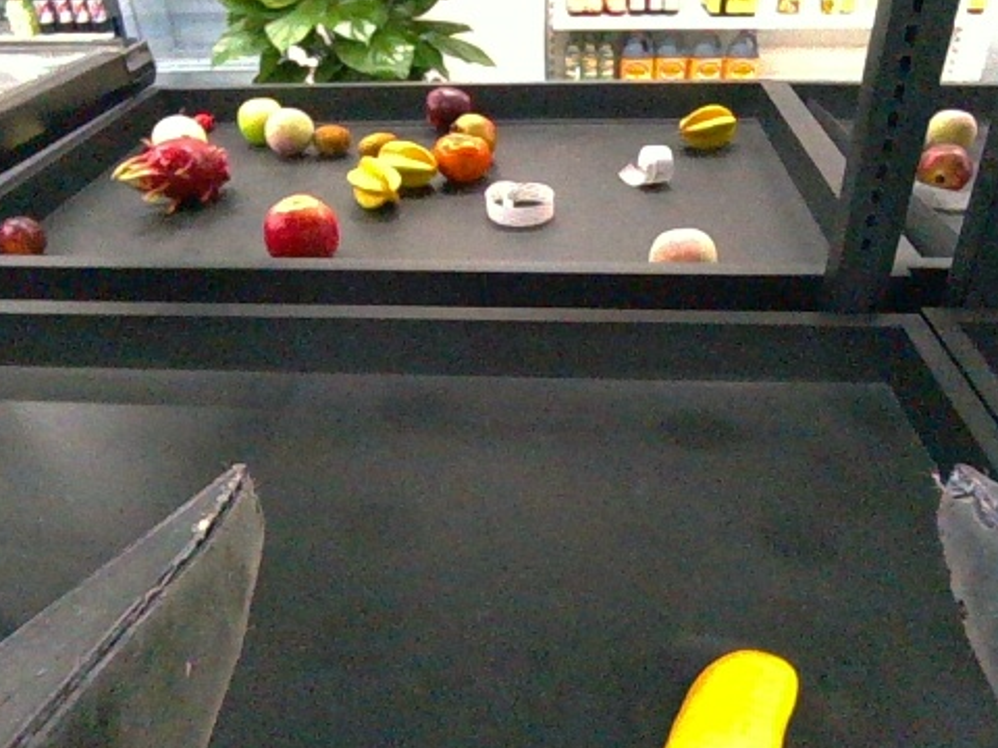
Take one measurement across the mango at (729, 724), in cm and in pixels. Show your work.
Physical span ~ 6.3 cm
Edge pixels: (679, 711), (785, 739)
Span in pixels = sqrt((785 - 679)**2 + (739 - 711)**2) = 110 px
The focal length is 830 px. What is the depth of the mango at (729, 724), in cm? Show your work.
Depth = focal length * physical span / span in pixels = 830 * 6.3 / 110 = 47.5 cm
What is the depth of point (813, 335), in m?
0.804
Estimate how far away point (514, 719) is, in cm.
52.9
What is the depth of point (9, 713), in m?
0.062
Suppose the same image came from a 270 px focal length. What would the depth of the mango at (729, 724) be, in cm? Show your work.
Depth = focal length * physical span / span in pixels = 270 * 6.3 / 110 = 15.5 cm
